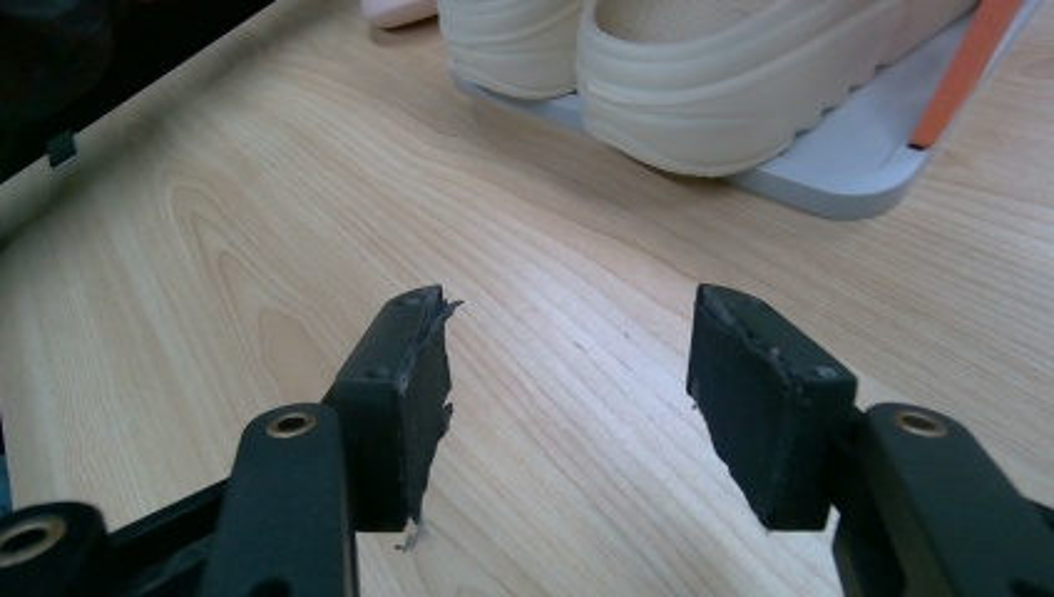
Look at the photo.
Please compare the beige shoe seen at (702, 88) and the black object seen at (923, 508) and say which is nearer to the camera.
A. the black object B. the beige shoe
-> A
